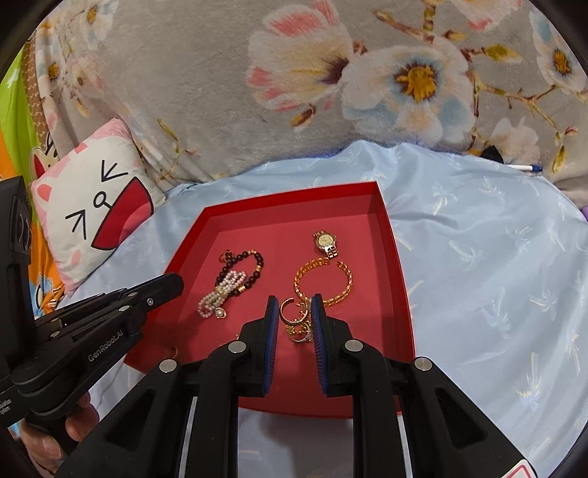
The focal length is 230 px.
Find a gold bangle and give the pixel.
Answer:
(323, 283)

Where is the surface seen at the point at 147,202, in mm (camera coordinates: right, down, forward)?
(-341, -103, 440)

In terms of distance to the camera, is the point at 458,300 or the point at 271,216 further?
the point at 271,216

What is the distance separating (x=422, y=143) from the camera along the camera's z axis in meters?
0.314

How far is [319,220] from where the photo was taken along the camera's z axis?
0.297 m

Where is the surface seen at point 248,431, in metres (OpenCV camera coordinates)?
(-0.038, 0.148, 0.136)

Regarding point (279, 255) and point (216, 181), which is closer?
point (279, 255)

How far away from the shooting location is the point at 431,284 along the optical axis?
18.9cm

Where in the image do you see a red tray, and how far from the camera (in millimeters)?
[395,266], 172 millimeters

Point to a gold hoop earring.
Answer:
[289,309]

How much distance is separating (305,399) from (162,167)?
0.593 metres

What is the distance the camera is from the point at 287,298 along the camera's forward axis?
224mm

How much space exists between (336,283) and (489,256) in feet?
0.577

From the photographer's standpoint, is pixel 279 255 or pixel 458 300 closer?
pixel 458 300

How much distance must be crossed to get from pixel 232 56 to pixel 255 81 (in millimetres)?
61

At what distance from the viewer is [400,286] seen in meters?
0.159

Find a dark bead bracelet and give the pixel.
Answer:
(254,263)

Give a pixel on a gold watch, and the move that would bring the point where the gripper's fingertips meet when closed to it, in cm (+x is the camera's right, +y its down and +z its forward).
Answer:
(325, 243), offset (3.2, -4.1, 11.8)

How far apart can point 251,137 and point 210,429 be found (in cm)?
43.5

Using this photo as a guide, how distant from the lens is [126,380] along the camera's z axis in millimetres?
181

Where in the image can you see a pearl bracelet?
(221, 294)

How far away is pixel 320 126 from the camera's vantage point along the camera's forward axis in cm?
34.6

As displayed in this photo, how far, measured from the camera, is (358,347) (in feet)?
0.248
